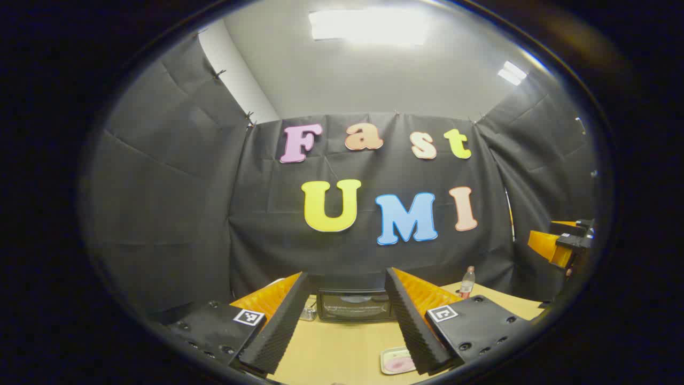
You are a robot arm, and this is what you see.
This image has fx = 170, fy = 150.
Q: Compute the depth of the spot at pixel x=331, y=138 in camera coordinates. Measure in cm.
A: 118.6 centimeters
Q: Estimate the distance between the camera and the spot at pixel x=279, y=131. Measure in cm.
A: 124.2 centimeters
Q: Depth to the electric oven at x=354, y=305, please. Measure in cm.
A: 53.9 centimeters
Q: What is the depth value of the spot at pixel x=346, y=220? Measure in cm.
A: 95.1 centimeters
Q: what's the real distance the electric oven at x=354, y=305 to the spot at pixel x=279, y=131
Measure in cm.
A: 140.7 centimeters
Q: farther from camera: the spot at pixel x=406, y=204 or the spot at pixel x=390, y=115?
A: the spot at pixel x=390, y=115
